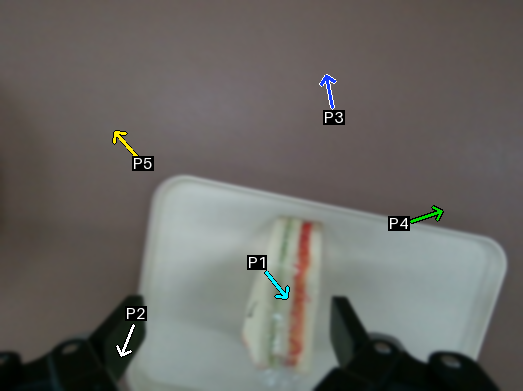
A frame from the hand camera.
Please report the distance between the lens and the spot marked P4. about 33.4 cm
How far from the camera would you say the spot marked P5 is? about 33.0 cm
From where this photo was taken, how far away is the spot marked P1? about 27.7 cm
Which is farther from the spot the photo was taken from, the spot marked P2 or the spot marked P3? the spot marked P3
